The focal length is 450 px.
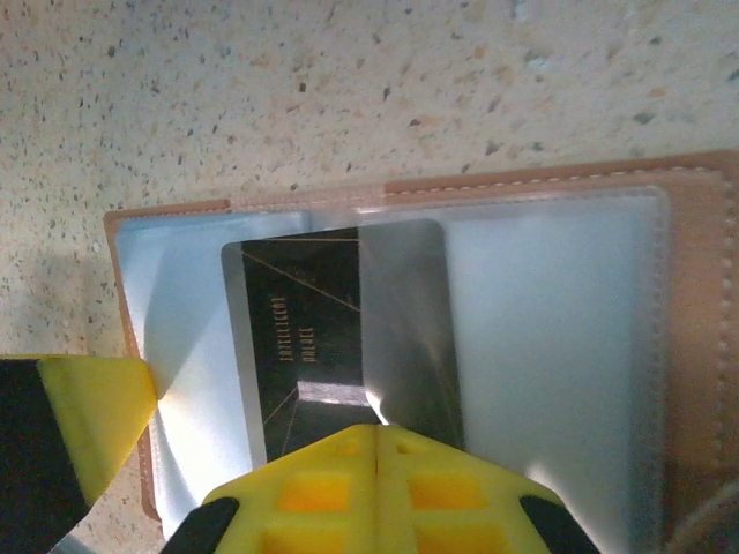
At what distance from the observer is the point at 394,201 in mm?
91

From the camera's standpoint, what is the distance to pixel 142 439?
0.153 m

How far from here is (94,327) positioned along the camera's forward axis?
16.2 centimetres

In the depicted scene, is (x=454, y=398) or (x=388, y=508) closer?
(x=388, y=508)

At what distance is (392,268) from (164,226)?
71 mm

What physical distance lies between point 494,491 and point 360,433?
28 mm

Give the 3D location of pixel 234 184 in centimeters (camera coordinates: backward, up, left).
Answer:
(-11.6, 2.5, 3.5)

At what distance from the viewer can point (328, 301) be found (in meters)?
0.098

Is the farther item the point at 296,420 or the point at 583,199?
the point at 296,420

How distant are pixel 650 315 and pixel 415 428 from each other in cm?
4.8

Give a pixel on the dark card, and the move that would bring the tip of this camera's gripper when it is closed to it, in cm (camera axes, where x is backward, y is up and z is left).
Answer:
(312, 336), offset (-0.9, 2.2, 1.5)

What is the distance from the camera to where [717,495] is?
70 mm

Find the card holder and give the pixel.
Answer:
(696, 346)

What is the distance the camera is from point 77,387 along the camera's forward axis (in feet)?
0.335

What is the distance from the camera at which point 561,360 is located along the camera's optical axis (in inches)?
3.05

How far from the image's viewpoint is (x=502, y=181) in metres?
0.081

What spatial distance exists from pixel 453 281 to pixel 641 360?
0.110ft

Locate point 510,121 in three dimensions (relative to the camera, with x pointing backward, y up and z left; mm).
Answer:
(-80, 28, -25)
